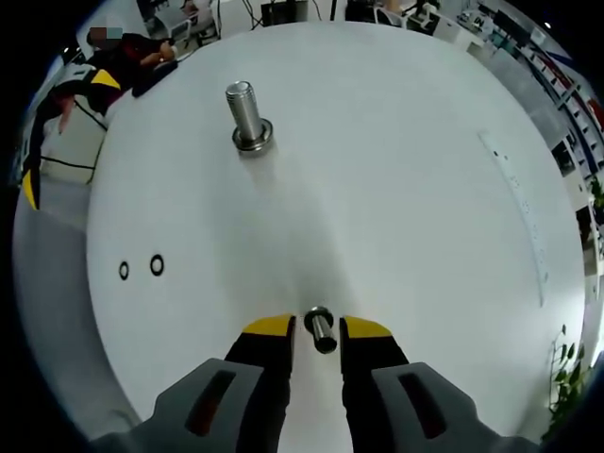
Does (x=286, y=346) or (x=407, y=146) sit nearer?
(x=286, y=346)

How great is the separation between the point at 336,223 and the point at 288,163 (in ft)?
0.213

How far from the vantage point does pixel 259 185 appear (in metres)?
0.157

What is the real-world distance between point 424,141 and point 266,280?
0.208 m

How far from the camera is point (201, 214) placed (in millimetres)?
150

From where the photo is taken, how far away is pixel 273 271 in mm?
140

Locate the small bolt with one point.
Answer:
(320, 334)

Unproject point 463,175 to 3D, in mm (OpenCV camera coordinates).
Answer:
(172, -63, 168)

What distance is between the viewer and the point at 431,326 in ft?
0.426

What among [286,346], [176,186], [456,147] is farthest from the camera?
[456,147]

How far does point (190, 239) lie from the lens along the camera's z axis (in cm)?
14.5

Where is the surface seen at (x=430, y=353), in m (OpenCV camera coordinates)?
(0.103, 0.103, 0.123)

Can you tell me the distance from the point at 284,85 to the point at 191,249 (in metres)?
0.207

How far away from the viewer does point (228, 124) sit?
0.576 feet

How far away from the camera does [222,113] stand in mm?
180

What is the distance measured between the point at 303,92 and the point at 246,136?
0.336 feet

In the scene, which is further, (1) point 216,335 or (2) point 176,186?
(2) point 176,186

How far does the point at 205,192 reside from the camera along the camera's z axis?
15.5cm
